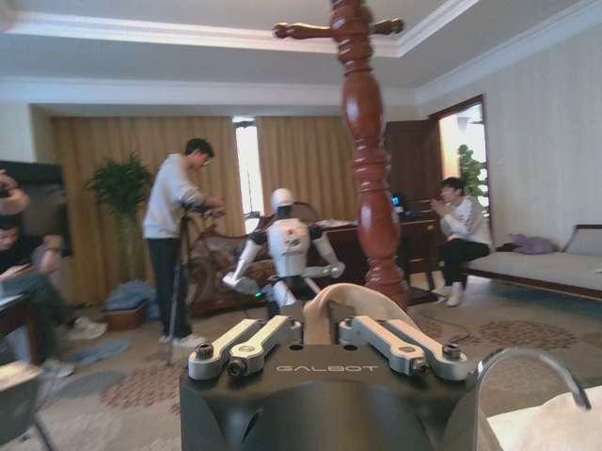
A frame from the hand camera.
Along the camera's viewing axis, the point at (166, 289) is 2.84 meters out.
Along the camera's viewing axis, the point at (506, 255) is 3.35 meters out.
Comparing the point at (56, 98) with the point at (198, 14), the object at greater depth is the point at (56, 98).
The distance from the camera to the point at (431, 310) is 3.20 meters.
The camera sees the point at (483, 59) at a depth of 3.97 meters.
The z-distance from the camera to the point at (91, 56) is 3.24 meters.
